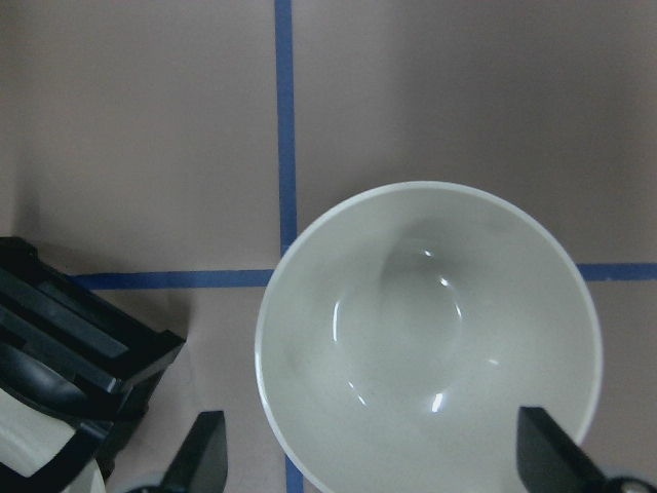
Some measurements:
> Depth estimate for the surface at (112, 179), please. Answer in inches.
~11.0 in
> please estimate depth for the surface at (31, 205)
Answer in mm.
~280 mm
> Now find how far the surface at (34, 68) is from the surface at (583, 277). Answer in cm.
~34.1 cm
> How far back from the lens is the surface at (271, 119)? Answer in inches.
~10.8 in
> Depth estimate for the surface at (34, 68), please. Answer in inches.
~10.9 in
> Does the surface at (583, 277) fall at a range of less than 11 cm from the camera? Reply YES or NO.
NO
